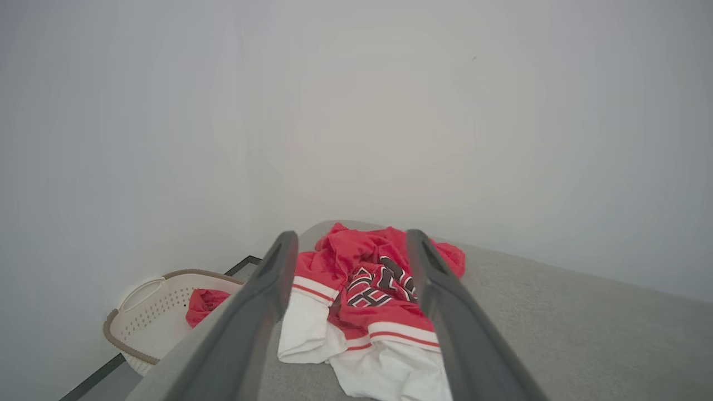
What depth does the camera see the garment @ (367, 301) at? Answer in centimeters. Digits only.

28.9

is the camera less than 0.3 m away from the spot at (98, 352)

no

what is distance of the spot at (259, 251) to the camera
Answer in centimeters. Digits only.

94.0

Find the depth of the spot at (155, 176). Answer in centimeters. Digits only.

61.5

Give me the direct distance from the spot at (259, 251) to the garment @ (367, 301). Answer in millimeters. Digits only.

739

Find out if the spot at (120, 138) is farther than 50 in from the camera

no

